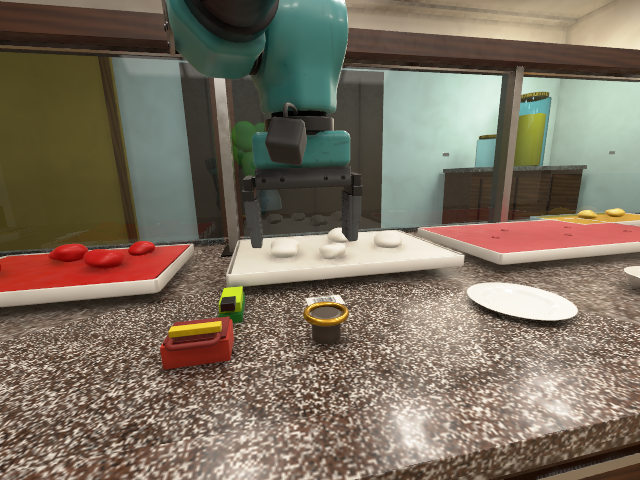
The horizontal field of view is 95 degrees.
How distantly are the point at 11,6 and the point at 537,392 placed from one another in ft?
6.46

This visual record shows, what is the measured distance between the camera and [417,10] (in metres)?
3.45

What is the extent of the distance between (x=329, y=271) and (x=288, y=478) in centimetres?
66.8

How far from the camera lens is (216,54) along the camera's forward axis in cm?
20.7

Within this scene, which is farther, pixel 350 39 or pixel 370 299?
pixel 350 39

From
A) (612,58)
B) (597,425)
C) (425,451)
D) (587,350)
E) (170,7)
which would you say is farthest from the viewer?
(612,58)

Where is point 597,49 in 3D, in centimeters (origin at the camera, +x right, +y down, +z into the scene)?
(153.4, -105.3, 161.6)

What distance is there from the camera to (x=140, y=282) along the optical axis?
87.9 centimetres

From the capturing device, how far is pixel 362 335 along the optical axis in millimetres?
697

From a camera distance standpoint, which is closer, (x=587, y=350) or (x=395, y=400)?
(x=395, y=400)

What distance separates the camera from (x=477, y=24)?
368.7 cm

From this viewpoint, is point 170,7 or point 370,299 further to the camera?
point 370,299

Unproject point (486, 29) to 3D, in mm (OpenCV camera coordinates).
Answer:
(2120, -2681, 3722)

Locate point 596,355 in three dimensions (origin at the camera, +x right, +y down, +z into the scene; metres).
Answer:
(0.567, 0.237, 0.599)

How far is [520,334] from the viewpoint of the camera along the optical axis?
0.68 m

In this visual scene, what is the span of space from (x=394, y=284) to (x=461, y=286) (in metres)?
0.22

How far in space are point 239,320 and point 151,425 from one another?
0.33 metres

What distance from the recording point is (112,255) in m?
1.01

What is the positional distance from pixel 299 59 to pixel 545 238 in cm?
148.8

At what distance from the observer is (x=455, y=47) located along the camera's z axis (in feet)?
4.78

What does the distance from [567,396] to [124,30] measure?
1.75m

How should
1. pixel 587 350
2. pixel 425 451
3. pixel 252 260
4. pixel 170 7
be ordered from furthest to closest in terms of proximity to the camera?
pixel 252 260 → pixel 587 350 → pixel 425 451 → pixel 170 7

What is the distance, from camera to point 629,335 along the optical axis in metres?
0.67
